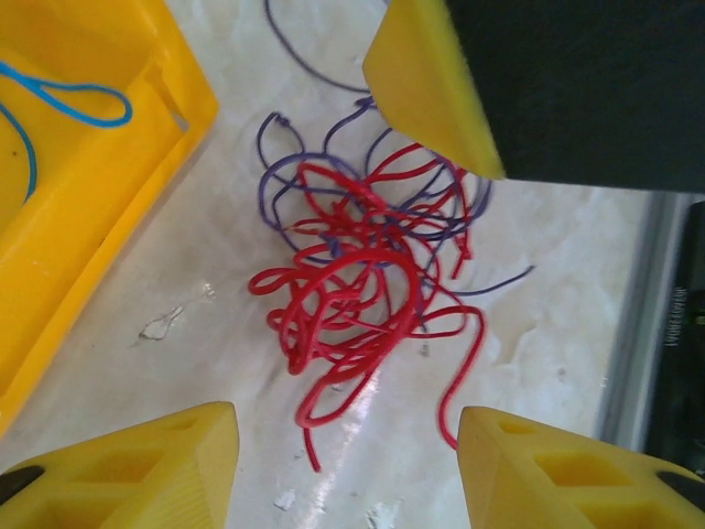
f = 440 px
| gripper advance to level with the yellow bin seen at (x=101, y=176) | 4.6 centimeters |
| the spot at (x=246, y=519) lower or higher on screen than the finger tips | lower |
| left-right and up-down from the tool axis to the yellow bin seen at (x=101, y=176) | 6.7 centimeters left; 4.3 centimeters up |
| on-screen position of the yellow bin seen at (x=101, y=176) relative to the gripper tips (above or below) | above |
